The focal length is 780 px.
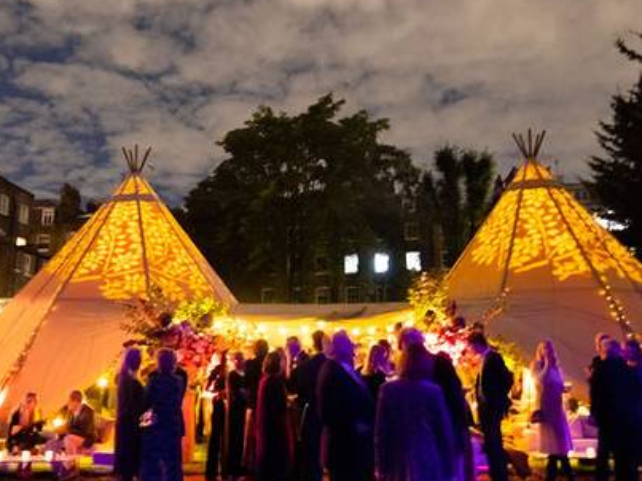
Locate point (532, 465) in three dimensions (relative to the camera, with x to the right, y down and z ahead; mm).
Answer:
(2795, 2952, 10625)

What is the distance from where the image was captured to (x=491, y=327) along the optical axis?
1298 centimetres

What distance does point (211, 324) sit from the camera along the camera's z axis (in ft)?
39.6

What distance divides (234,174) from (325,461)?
1082 inches

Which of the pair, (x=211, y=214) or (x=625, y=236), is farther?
(x=211, y=214)

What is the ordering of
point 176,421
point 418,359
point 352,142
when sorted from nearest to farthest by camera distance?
point 418,359 → point 176,421 → point 352,142

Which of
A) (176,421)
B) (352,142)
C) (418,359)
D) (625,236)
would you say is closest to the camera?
(418,359)

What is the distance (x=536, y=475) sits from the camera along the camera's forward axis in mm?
9823

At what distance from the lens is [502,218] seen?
14.2 meters

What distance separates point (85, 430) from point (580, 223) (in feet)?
27.8

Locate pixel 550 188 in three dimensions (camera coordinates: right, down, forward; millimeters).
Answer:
(4091, -947, 13978)

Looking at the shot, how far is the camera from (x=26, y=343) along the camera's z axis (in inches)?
458

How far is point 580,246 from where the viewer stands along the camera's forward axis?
12.9 meters

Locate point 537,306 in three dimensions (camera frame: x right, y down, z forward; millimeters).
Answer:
(3475, 1036, 12720)

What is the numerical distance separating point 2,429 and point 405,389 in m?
8.21

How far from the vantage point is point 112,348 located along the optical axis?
1195 centimetres

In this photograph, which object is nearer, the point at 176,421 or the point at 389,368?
the point at 176,421

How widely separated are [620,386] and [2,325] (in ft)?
29.8

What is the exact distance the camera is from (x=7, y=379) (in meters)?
11.2

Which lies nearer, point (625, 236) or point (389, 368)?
point (389, 368)

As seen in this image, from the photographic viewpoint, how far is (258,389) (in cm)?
823

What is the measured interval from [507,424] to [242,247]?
24891 millimetres

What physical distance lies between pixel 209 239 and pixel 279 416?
32.9 m
